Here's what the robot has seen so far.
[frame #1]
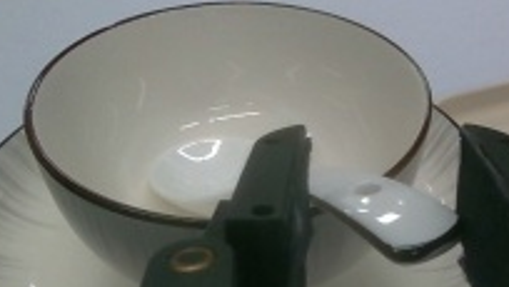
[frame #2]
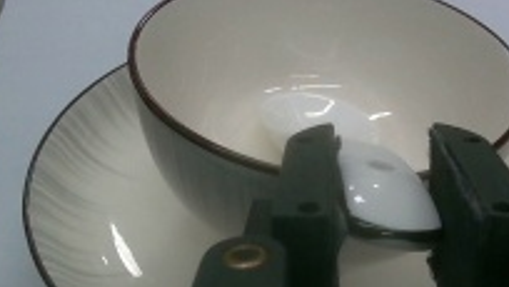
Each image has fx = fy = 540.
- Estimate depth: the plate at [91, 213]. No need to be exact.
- Approximately 190 mm
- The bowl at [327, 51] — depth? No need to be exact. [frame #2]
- Approximately 205 mm
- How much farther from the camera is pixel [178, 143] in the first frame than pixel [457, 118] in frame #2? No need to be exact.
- 27 mm
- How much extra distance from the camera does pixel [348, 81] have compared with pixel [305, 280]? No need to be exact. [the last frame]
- Approximately 129 mm
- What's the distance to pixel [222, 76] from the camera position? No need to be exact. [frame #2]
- Approximately 195 mm
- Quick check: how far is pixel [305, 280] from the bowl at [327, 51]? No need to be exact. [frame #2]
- Approximately 141 mm
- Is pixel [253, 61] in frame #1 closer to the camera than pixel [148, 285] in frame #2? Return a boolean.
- False
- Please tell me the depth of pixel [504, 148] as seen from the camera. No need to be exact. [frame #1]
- Approximately 88 mm
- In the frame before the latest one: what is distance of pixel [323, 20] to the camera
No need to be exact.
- Approximately 197 mm
